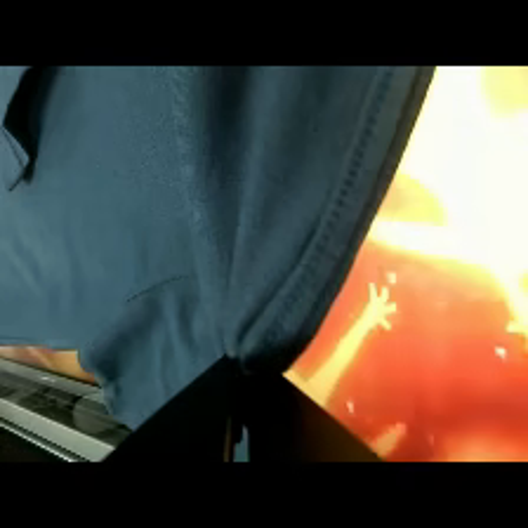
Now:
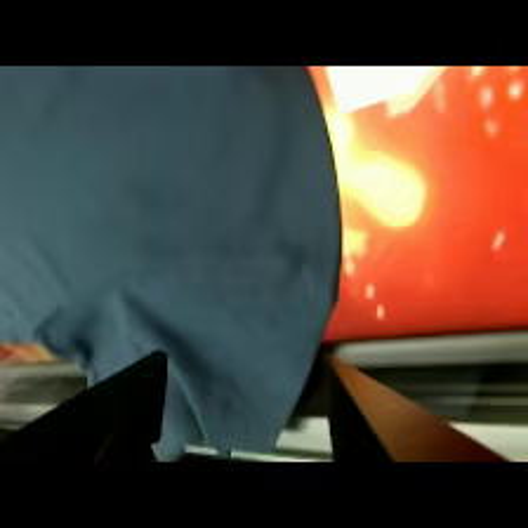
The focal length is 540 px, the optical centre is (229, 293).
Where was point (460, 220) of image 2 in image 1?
out of view
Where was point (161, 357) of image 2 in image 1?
on the gripper
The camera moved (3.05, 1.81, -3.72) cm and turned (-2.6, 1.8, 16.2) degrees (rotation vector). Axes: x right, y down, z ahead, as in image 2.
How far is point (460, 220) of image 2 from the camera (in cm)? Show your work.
In image 1: out of view, so can't triangulate
Estimated depth ~ 19.2 cm
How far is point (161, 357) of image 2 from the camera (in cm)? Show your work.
In image 1: it moves with the camera, so can't triangulate
Estimated depth ~ 16.0 cm
